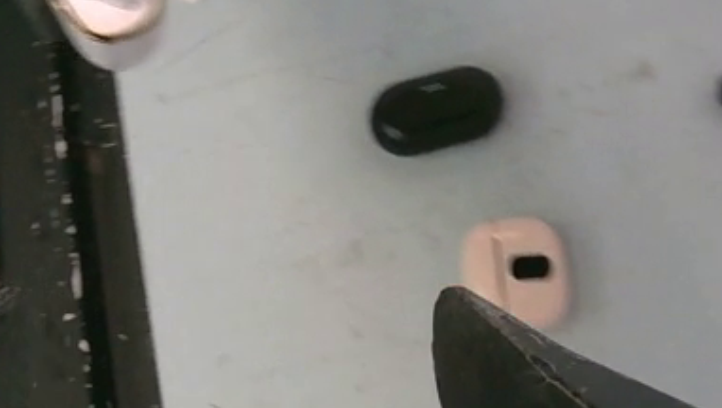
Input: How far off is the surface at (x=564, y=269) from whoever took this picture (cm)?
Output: About 37.7 centimetres.
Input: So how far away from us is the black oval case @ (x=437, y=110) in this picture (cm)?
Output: About 40.3 centimetres.
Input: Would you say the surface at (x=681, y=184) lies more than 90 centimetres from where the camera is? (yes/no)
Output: No.
